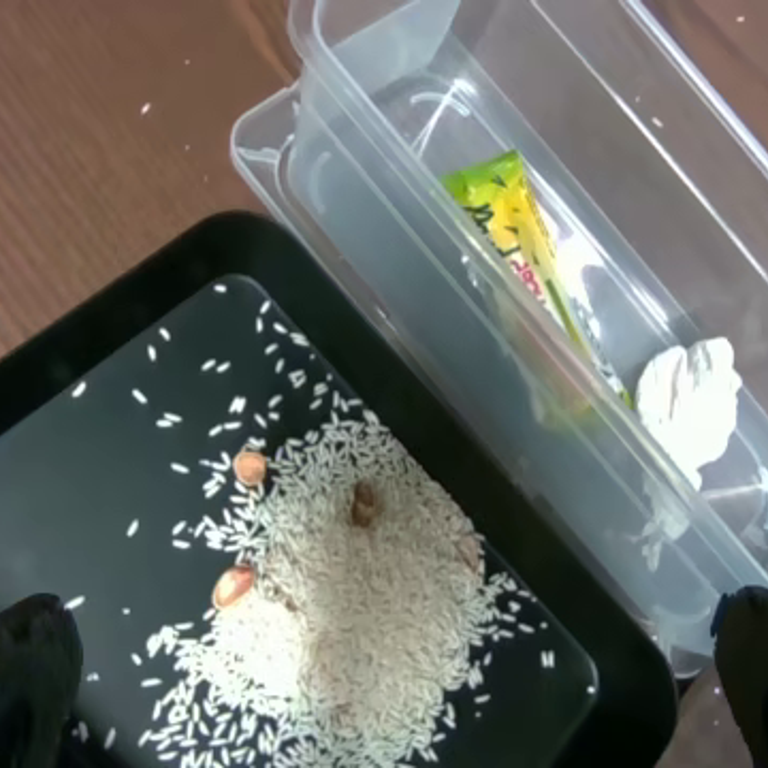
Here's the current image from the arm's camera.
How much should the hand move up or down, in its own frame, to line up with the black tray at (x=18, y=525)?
down by 8.6 centimeters
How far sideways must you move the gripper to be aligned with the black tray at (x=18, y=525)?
left by 14.0 centimeters
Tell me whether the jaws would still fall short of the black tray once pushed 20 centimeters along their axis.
no
